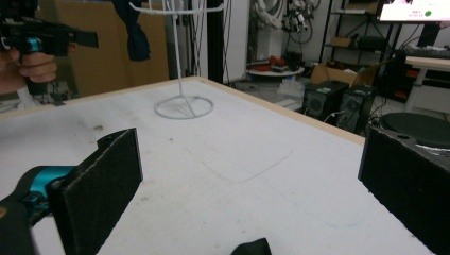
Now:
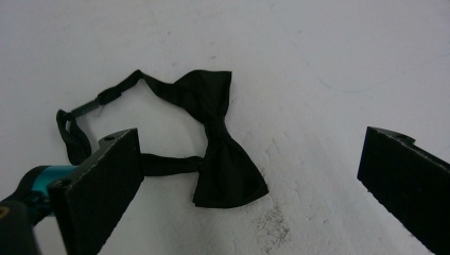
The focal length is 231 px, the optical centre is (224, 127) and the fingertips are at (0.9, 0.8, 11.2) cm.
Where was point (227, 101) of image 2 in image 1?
out of view
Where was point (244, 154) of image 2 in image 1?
out of view
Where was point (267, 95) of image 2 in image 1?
[298, 247]
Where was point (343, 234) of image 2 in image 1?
out of view
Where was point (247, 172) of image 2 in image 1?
out of view
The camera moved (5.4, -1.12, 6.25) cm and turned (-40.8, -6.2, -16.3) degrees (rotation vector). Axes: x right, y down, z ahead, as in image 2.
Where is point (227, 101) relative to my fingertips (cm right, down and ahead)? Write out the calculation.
In image 1: out of view, so can't triangulate
Depth ≈ 16.5 cm
Right of the camera = (x - centre x) × depth / focal length = (227 - 224) × 16.5 / 231 = 0.2 cm
Down from the camera = (y - centre y) × depth / focal length = (101 - 127) × 16.5 / 231 = -1.9 cm
From the fingertips = (right, down, depth) - fingertips = (0.2, -1.9, 16.5) - (0.9, 0.8, 11.2) = (-0.7, -2.7, 5.3) cm
Between the fingers? no
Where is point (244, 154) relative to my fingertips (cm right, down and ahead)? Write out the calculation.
In image 1: out of view, so can't triangulate
Depth ≈ 15.1 cm
Right of the camera = (x - centre x) × depth / focal length = (244 - 224) × 15.1 / 231 = 1.3 cm
Down from the camera = (y - centre y) × depth / focal length = (154 - 127) × 15.1 / 231 = 1.8 cm
From the fingertips = (right, down, depth) - fingertips = (1.3, 1.8, 15.1) - (0.9, 0.8, 11.2) = (0.4, 1.0, 3.9) cm
Between the fingers? no
